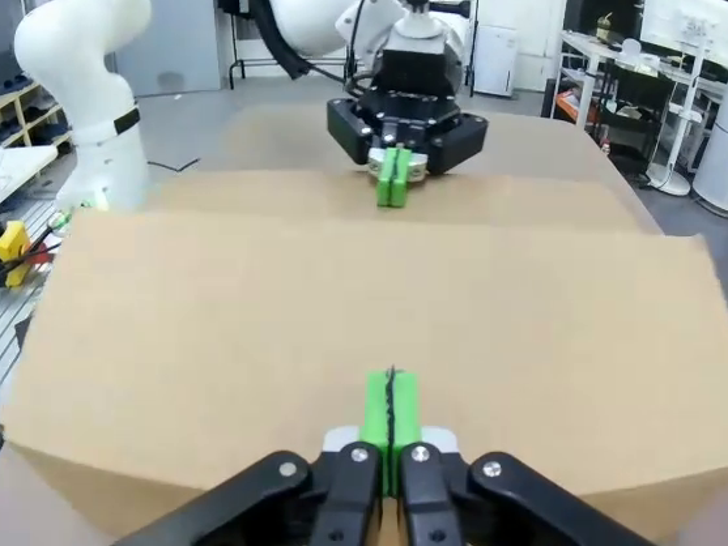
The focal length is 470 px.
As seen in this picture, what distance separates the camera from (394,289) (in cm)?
21.5

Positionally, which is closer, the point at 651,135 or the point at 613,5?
the point at 651,135

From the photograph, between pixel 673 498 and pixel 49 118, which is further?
pixel 49 118

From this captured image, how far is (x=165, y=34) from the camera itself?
3.154 metres

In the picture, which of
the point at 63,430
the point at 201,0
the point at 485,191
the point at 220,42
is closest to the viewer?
the point at 63,430

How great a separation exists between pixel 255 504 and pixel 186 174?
30.6cm

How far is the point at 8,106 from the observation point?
2.237 meters

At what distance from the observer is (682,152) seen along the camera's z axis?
8.558ft

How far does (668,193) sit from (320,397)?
117.14 inches

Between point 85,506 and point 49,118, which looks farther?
point 49,118

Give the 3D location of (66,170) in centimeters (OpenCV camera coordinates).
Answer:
(-186.2, -63.9, 245.7)

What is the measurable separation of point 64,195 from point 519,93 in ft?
12.206

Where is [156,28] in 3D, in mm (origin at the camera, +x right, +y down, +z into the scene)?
(-1658, -1950, 3109)

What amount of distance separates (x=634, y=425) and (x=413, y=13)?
0.322 metres

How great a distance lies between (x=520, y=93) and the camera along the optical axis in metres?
3.594

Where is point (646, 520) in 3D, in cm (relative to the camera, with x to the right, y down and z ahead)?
(13.9, 12.3, 17.8)

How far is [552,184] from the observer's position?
0.334m

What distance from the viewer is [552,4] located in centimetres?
309.6

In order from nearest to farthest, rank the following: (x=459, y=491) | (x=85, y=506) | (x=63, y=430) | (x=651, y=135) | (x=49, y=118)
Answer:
(x=459, y=491) < (x=63, y=430) < (x=85, y=506) < (x=651, y=135) < (x=49, y=118)

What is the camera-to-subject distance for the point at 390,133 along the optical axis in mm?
320

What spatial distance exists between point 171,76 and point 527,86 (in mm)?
2982

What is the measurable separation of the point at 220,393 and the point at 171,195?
197mm

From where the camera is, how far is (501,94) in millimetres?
3458
